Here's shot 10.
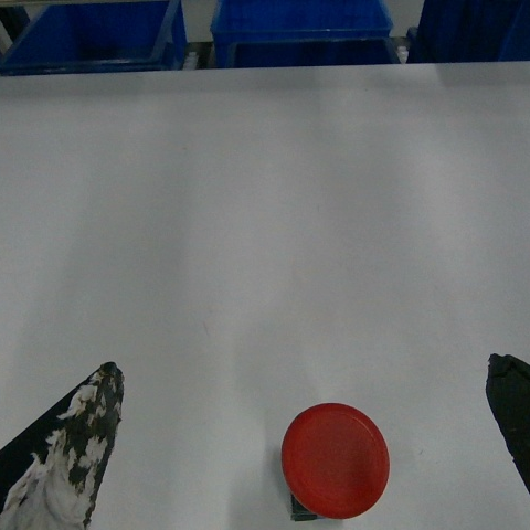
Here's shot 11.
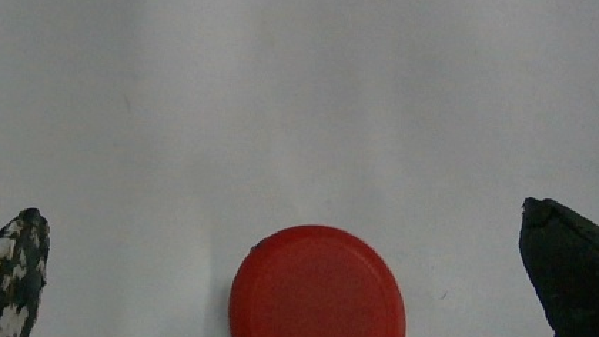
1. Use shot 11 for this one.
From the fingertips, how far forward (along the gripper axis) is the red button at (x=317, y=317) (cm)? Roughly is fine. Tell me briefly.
About 1 centimetre, forward only.
